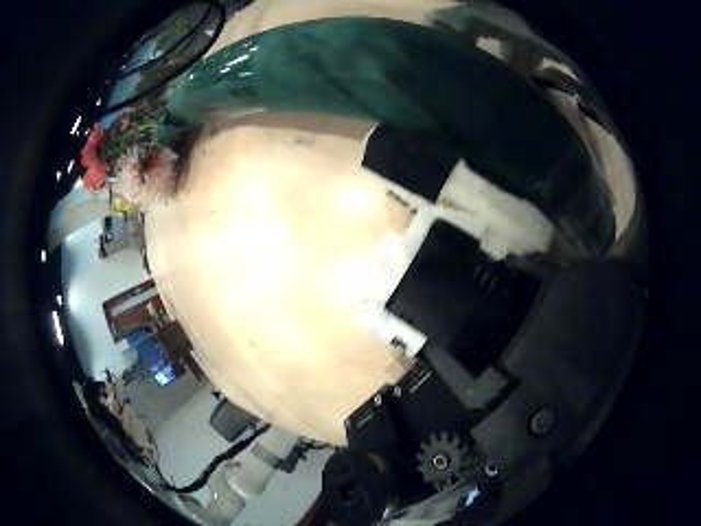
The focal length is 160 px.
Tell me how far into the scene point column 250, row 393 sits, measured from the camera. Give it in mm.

The depth is 224 mm.

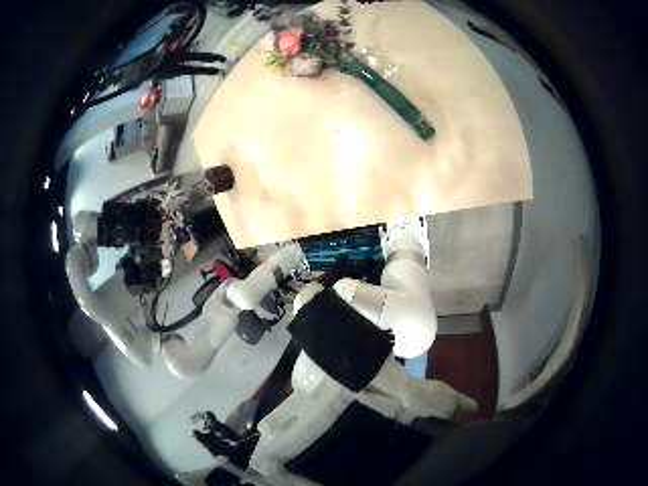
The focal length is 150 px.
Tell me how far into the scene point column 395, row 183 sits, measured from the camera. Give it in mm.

The depth is 322 mm.

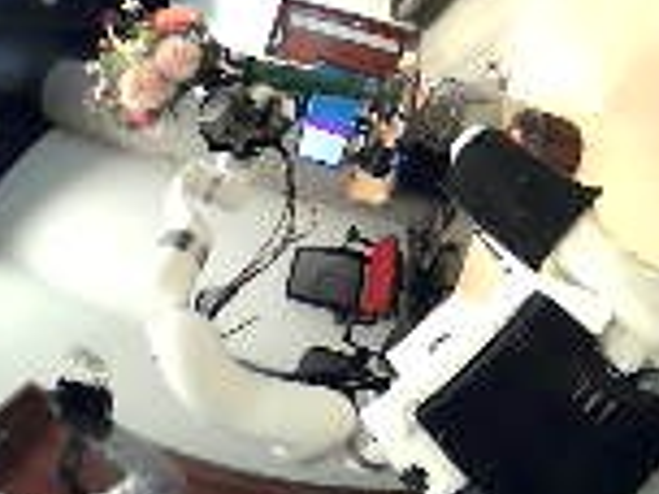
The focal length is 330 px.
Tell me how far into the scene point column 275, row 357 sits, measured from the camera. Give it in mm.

The depth is 2140 mm.

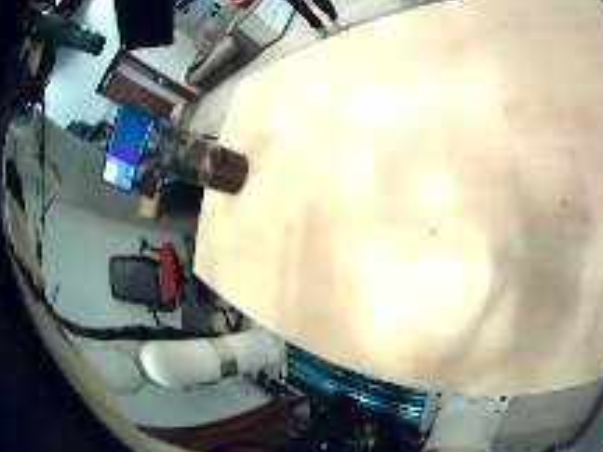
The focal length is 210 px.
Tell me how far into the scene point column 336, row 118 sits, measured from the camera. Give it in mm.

The depth is 386 mm.

